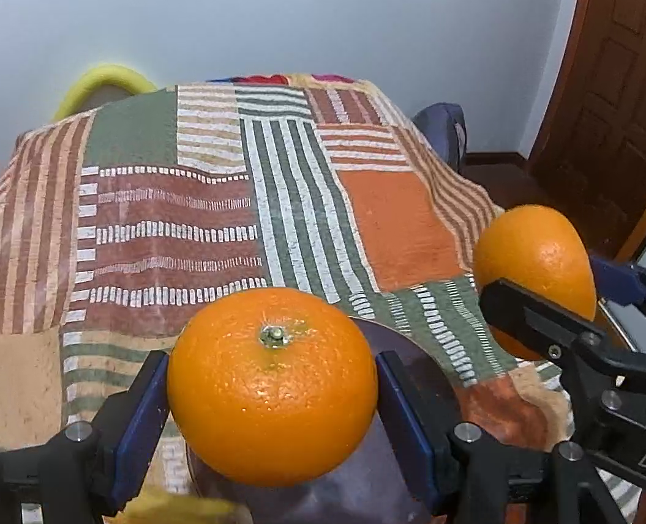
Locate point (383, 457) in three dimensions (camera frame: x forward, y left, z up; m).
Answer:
(0.236, -0.046, -0.135)

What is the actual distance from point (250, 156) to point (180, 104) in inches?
5.03

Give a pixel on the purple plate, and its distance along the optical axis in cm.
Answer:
(336, 515), 20.4 cm

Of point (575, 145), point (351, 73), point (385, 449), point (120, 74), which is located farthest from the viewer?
point (575, 145)

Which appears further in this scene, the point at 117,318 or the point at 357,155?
the point at 357,155

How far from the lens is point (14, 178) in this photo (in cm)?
31.5

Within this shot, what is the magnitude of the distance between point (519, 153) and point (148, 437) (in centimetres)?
240.8

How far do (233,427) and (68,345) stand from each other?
263mm

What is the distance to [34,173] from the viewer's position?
317 millimetres

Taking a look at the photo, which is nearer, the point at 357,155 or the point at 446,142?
the point at 357,155

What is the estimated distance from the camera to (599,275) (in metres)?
0.154

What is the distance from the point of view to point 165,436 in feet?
0.754

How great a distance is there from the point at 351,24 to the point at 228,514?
1370mm

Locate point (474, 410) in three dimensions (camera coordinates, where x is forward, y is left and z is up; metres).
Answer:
(0.268, -0.124, -0.117)

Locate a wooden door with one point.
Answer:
[642, 50]

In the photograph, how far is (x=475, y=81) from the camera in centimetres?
151.4

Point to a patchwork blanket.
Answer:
(177, 233)

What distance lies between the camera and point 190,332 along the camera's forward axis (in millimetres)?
102

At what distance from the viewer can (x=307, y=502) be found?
21.0 centimetres

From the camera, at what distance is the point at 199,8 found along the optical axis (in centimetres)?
89.4
